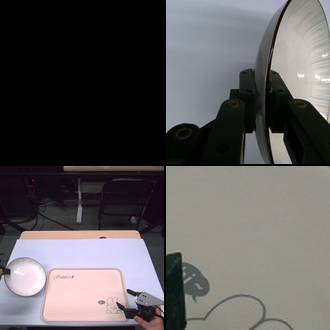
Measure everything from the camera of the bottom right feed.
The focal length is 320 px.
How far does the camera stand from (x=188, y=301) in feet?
0.589

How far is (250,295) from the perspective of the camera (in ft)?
0.600

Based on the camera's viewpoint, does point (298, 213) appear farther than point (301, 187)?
No

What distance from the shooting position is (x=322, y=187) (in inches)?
10.52

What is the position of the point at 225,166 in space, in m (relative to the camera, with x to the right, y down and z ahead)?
(-0.020, -0.073, 0.289)

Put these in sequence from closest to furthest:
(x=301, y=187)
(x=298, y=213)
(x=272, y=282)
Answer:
(x=272, y=282) → (x=298, y=213) → (x=301, y=187)

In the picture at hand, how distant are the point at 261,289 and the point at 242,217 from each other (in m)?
0.069

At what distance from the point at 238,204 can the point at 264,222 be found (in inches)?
1.14

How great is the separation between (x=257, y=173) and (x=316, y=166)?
0.183ft

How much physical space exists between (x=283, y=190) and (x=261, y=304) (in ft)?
0.387

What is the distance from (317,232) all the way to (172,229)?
0.102 m

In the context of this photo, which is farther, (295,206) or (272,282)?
(295,206)

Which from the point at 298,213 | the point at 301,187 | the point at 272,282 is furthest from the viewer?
the point at 301,187

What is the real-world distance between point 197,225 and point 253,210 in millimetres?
44

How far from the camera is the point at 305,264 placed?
0.201 m

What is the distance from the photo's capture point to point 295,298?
0.596 ft

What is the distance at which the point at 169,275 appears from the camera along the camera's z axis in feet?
0.282

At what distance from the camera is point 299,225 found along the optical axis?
23.0 centimetres

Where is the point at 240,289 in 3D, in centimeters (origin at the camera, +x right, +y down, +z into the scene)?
(-0.4, 2.4, 18.6)

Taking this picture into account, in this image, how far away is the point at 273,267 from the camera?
19.9 centimetres

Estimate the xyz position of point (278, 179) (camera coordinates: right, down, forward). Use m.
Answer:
(0.026, -0.059, 0.274)

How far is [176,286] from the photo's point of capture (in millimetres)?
91
